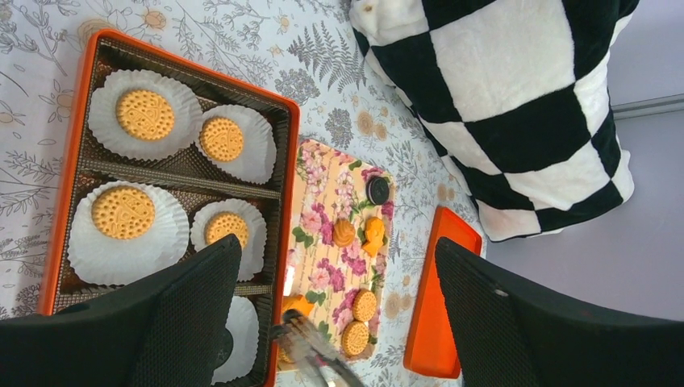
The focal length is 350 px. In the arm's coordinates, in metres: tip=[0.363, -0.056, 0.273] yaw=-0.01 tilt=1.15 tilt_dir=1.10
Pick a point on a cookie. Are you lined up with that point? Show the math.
Cookie: at (122, 213)
Going straight down, the gripper lands at: (148, 232)
Offset right in the picture ≈ -0.025 m
Offset up in the picture ≈ 0.017 m
Picture right, in the arm's axes = (cos(yaw), sin(yaw)) = (cos(-0.01), sin(-0.01)) = (1.000, -0.010)
Picture up, in the arm's axes = (-sin(yaw), cos(yaw)) = (0.010, 1.000)
Move = offset right × picture right + offset up × picture up = -0.025 × (1.000, -0.010) + 0.017 × (0.010, 1.000) = (-0.025, 0.017) m
New position = tip + move = (0.363, -0.056) + (-0.025, 0.017) = (0.338, -0.039) m
Distance to move = √((-0.025)² + 0.017²) = 0.030 m
Lined up (within 0.02 m)? 0.030 ≥ 0.02, so no
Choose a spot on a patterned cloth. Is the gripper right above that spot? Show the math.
Patterned cloth: at (492, 64)
Going straight down, the gripper lands at: (148, 232)
Offset right in the picture ≈ 0.356 m
Offset up in the picture ≈ 0.225 m
Picture right, in the arm's axes = (cos(yaw), sin(yaw)) = (cos(-0.01), sin(-0.01)) = (1.000, -0.010)
Picture up, in the arm's axes = (-sin(yaw), cos(yaw)) = (0.010, 1.000)
Move = offset right × picture right + offset up × picture up = 0.356 × (1.000, -0.010) + 0.225 × (0.010, 1.000) = (0.358, 0.221) m
New position = tip + move = (0.363, -0.056) + (0.358, 0.221) = (0.721, 0.165) m
Distance to move = √(0.358² + 0.221²) = 0.421 m
Lined up (within 0.02 m)? 0.421 ≥ 0.02, so no
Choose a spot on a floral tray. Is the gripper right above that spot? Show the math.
Floral tray: at (331, 270)
Going straight down, the gripper lands at: (148, 232)
Offset right in the picture ≈ 0.240 m
Offset up in the picture ≈ -0.057 m
Picture right, in the arm's axes = (cos(yaw), sin(yaw)) = (cos(-0.01), sin(-0.01)) = (1.000, -0.010)
Picture up, in the arm's axes = (-sin(yaw), cos(yaw)) = (0.010, 1.000)
Move = offset right × picture right + offset up × picture up = 0.240 × (1.000, -0.010) + (-0.057) × (0.010, 1.000) = (0.239, -0.059) m
New position = tip + move = (0.363, -0.056) + (0.239, -0.059) = (0.602, -0.115) m
Distance to move = √(0.239² + (-0.059)²) = 0.246 m
Lined up (within 0.02 m)? 0.246 ≥ 0.02, so no
